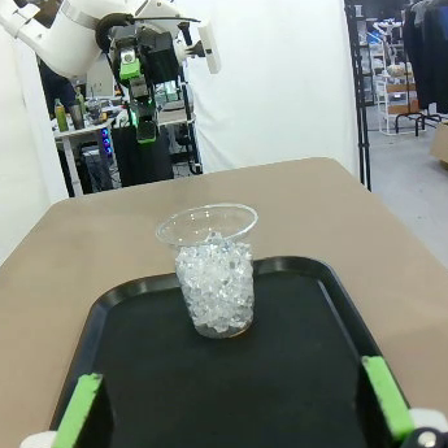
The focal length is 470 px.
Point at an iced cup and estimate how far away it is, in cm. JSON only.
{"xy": [217, 272], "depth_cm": 39.5}
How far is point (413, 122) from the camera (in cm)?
471.4
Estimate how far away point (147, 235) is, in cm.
70.1
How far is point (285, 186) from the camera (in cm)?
81.0
